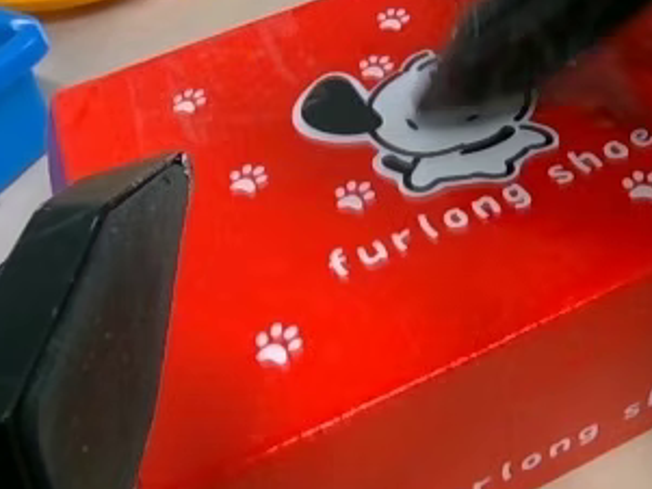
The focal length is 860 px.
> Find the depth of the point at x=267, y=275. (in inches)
~7.5 in.
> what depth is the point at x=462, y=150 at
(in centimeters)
~20.7 cm.
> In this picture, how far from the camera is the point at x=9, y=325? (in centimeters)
~6.8 cm.
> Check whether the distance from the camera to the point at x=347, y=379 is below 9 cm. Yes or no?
No.
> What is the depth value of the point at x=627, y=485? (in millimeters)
~225 mm.
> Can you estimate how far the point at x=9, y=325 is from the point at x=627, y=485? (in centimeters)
~19.5 cm.
